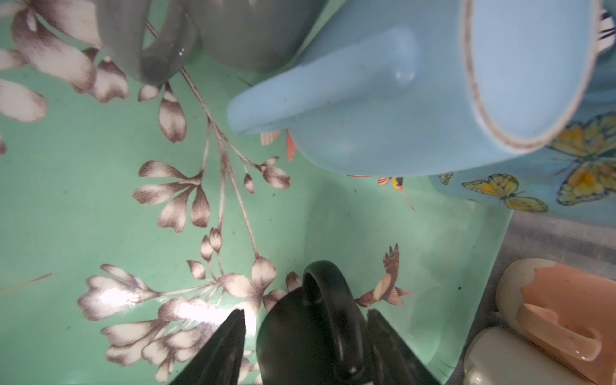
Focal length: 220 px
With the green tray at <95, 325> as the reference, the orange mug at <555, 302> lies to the right in the picture.
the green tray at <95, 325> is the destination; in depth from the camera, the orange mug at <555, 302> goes closer
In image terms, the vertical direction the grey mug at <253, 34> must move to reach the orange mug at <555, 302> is down.
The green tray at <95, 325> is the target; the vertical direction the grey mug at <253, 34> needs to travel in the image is down.
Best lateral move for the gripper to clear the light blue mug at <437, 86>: left.
